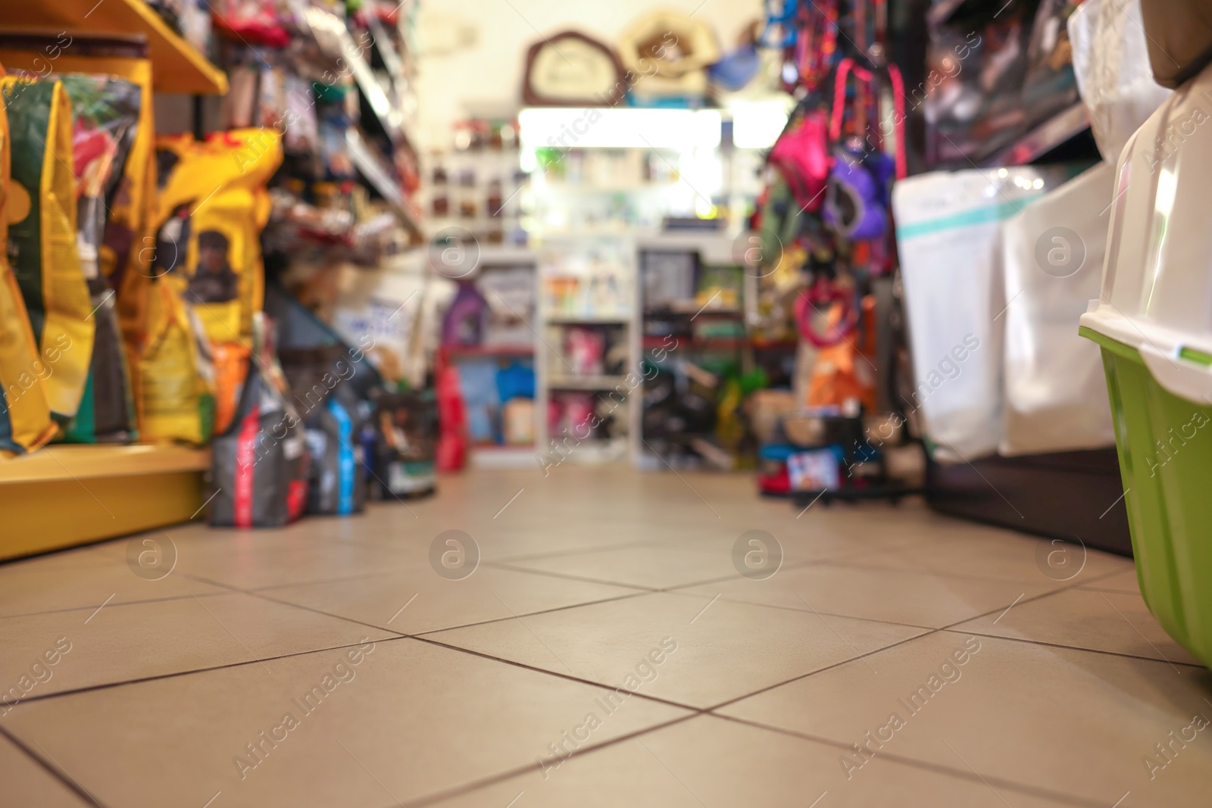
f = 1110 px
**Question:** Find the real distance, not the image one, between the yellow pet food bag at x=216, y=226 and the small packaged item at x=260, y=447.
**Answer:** 0.39 m.

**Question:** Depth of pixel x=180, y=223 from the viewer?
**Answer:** 1.88 m.

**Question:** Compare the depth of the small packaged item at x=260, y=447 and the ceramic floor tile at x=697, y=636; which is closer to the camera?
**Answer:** The ceramic floor tile.

